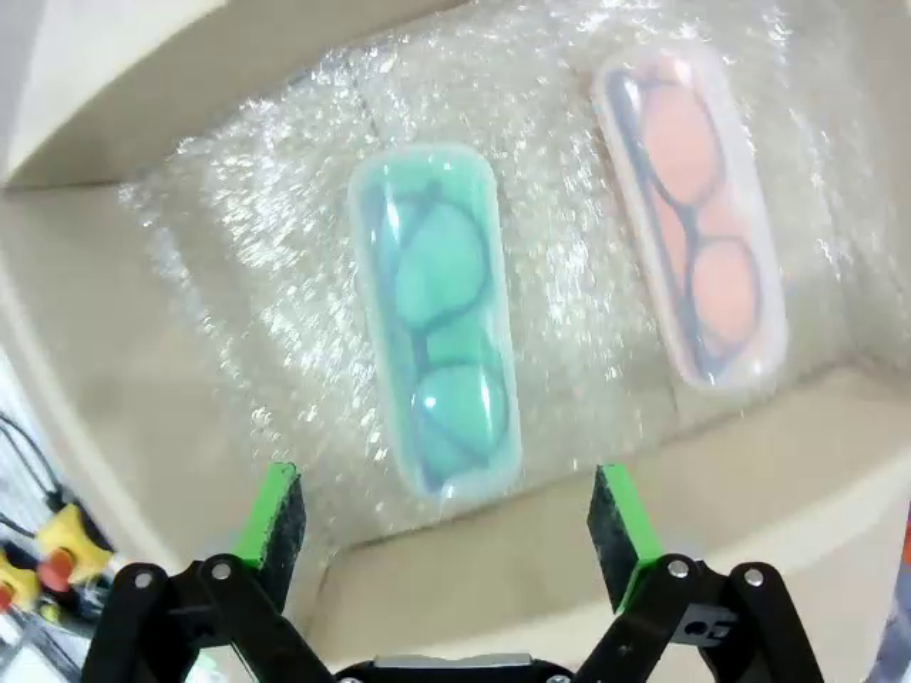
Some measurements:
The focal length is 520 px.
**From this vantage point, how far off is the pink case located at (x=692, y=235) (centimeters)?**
20.4 cm

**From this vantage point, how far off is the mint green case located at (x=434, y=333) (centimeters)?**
22.0 cm

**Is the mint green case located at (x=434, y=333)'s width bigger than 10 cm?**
no

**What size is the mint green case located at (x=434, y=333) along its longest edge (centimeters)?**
16.5 cm

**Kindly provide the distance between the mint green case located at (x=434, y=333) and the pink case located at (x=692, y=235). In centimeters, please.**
12.0 cm

